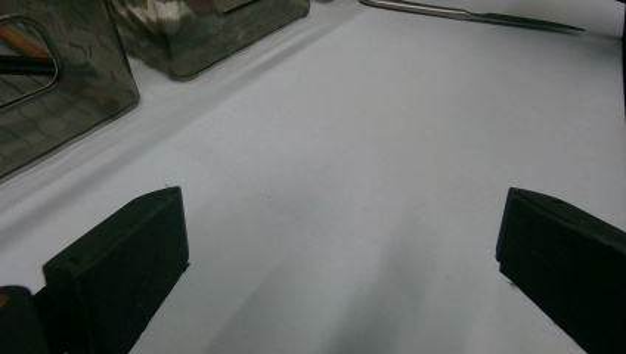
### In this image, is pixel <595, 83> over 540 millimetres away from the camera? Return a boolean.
False

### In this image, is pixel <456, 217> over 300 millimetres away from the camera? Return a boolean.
False

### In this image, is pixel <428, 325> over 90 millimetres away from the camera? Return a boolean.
True

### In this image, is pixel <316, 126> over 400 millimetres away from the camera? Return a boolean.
False

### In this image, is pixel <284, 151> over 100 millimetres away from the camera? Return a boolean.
True

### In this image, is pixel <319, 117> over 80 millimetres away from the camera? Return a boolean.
True

